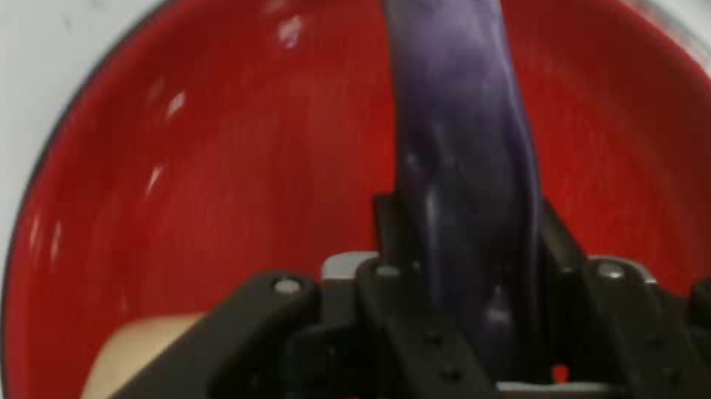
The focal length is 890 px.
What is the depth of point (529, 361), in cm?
15.1
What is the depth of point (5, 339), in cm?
28.2
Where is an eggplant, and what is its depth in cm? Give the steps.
Pixel: (458, 121)
Edge pixels: (397, 115), (522, 104)
Span in the image = √((522 − 397)² + (115 − 104)²) = 125 px
Real span ≈ 2.2 cm
Distance = focal length × real span ÷ span in the image = 890 × 2.2 ÷ 125 = 15.7 cm
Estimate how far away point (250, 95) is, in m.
0.31
